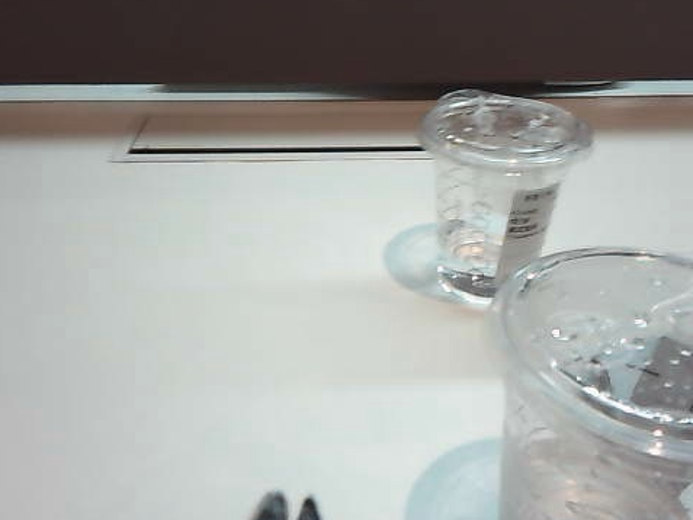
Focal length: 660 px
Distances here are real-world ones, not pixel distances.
Pixel (32, 73) from pixel (186, 285), distance? A rough figure will do. Around 39 cm.
quick check: pixel (32, 73) or pixel (545, 283) closer to cam? Pixel (545, 283).
which is deeper pixel (108, 112) or pixel (186, 285) Pixel (108, 112).
Of pixel (169, 23) and pixel (100, 453), is the latter farther from the camera? True or false? False.
Along the viewing direction, how far away is pixel (599, 503)? A rough figure will do. Around 19 cm.
how far pixel (545, 283) from pixel (599, 503)
A rough figure will do. Around 7 cm.
Taking depth into account, what's the distance between pixel (169, 23) and pixel (100, 453)? A rough figure will do. Around 48 cm.
